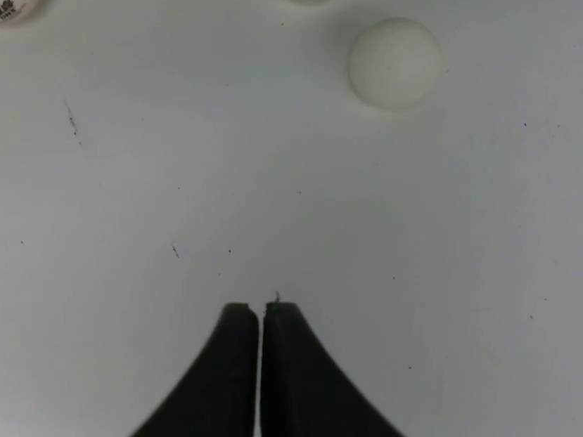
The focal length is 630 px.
<question>Planning a pinch grasp on the plain ball: how wide is it? (Unit: centimeters)</question>
<answer>Something like 3.9 cm.</answer>
<question>How far does the plain ball lie from the point of view of this shot? (Unit: centimeters)</question>
<answer>Approximately 27.4 cm.</answer>
